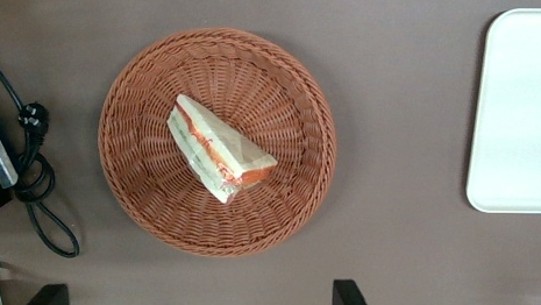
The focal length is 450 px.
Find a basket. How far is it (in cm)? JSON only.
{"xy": [135, 155], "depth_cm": 59.6}
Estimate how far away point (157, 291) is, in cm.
67.9
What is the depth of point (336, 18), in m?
0.554
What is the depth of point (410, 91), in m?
0.576
